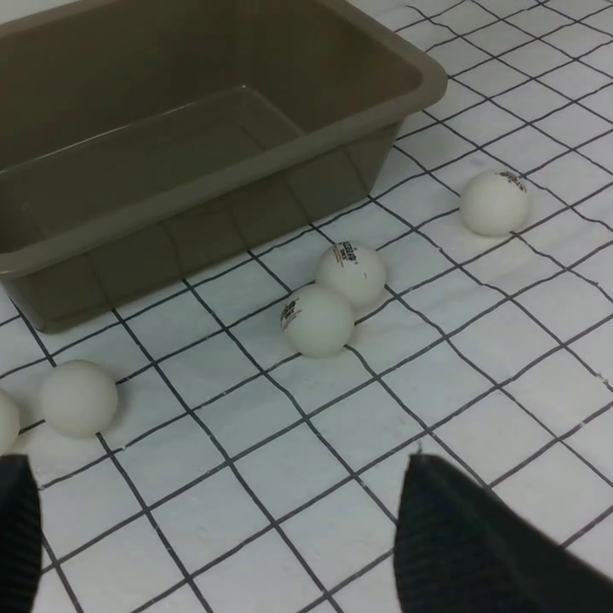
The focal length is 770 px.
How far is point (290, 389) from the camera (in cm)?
41.2
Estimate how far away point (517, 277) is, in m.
0.458
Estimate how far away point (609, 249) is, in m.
0.469
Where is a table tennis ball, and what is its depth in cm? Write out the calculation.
Pixel: (495, 201)
Edges: (460, 203), (529, 203)
Apparent size = 529 - 460 = 69 px
True size ≈ 4.0 cm
Distance = focal length × true size / apparent size = 770 × 4.0 / 69 = 44.6 cm
